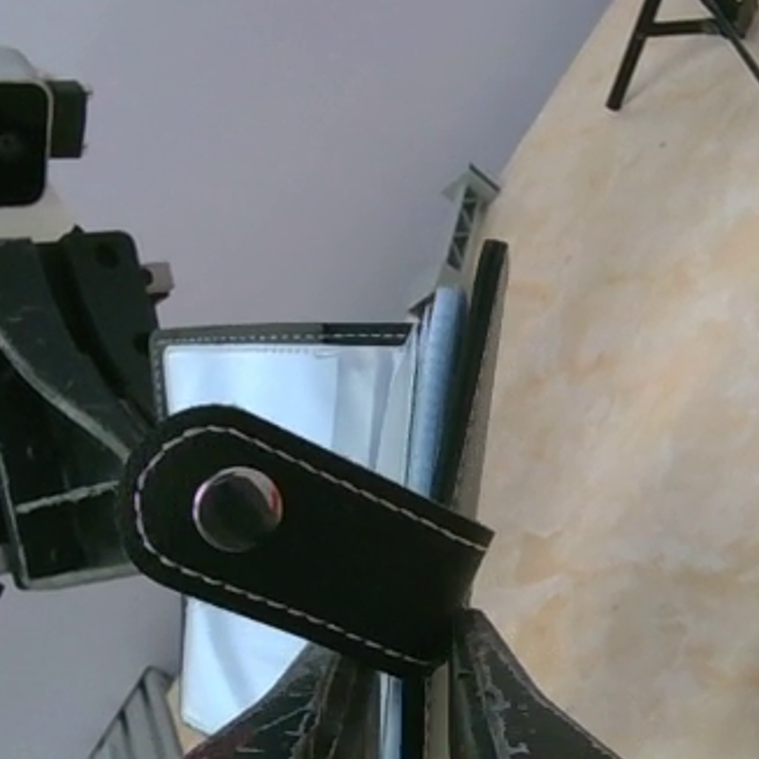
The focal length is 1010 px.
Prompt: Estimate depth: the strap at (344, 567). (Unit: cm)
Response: about 12.1 cm

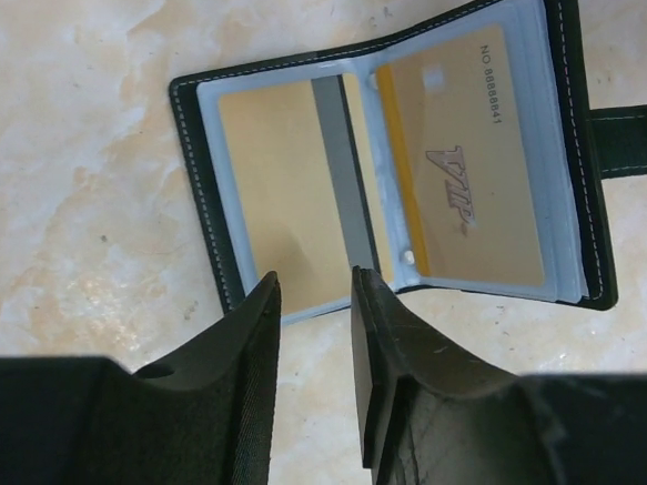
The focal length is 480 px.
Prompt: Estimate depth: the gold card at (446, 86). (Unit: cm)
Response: about 15.8 cm

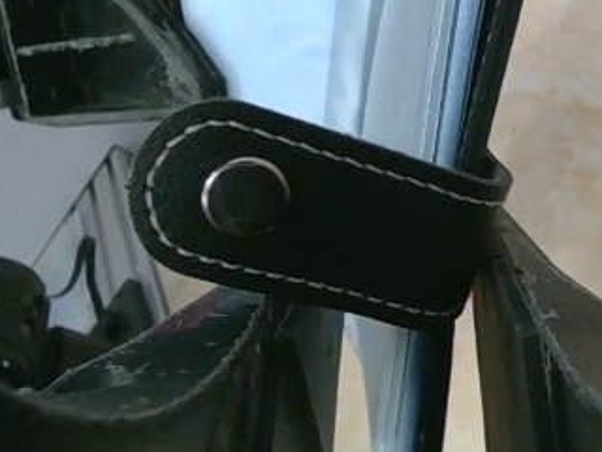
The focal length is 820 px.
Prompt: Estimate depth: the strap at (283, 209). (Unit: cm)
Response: about 9.5 cm

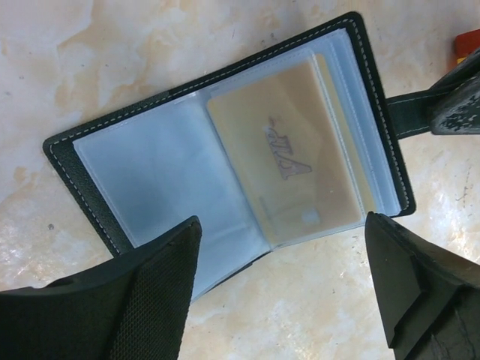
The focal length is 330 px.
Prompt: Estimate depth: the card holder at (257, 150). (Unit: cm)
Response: about 16.1 cm

